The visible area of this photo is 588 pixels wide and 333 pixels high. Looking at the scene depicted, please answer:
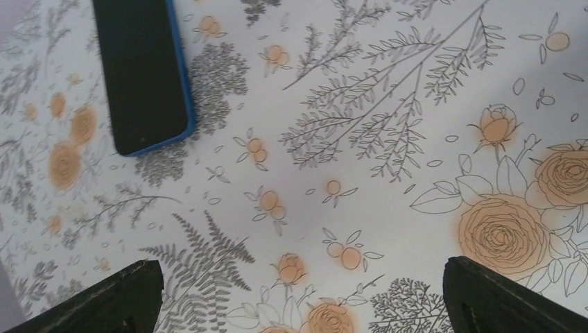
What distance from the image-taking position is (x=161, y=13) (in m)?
0.217

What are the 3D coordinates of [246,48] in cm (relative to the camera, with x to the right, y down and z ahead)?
(-3.3, -7.9, 20.1)

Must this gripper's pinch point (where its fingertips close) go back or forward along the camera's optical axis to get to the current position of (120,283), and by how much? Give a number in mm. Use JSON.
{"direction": "back", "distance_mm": 20}

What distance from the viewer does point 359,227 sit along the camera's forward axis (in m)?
0.173

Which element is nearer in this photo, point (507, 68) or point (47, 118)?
point (507, 68)

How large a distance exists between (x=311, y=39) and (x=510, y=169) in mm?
132

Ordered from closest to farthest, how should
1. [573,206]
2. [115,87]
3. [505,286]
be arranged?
[505,286] < [573,206] < [115,87]

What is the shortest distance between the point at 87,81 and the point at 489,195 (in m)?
0.305

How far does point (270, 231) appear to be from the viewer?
0.191 m

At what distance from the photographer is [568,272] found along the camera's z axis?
0.140m

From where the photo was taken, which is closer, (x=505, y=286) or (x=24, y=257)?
(x=505, y=286)

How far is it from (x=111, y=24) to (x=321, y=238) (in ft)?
0.752

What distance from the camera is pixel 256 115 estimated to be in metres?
0.197

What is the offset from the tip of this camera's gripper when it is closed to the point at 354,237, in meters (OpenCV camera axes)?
(0.033, 0.007, 0.079)

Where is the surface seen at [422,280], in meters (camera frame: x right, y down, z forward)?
(0.069, 0.062, 0.161)

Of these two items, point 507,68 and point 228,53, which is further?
point 228,53

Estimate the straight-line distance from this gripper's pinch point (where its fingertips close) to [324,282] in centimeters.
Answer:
9.2

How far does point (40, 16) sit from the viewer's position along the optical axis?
0.275 m

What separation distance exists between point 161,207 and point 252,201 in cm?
7.6

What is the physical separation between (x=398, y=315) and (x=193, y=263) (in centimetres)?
13.8

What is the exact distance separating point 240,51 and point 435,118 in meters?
0.131

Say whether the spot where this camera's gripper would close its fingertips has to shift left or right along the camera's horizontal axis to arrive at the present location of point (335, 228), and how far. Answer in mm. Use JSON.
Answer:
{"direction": "right", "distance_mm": 22}

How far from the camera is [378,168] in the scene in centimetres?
17.0

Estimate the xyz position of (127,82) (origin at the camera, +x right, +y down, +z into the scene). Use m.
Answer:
(-0.127, -0.063, 0.226)

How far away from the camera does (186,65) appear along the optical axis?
217mm

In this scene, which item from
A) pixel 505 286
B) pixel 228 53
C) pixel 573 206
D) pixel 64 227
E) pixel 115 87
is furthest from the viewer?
pixel 64 227

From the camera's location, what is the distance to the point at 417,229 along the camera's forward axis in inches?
6.40
